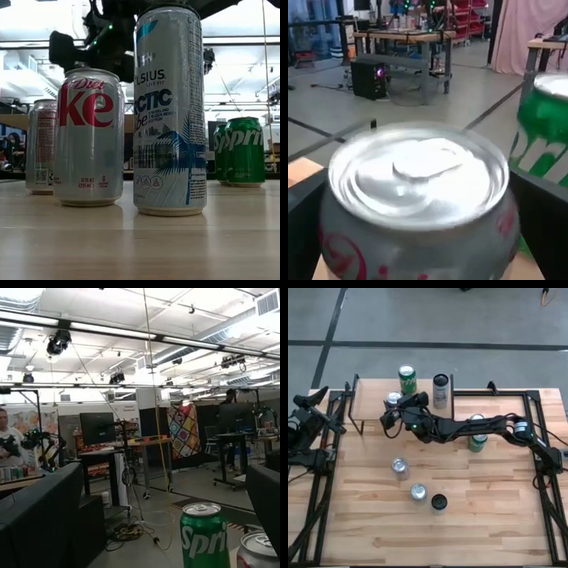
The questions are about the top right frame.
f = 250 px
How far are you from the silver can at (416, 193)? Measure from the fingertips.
35 millimetres
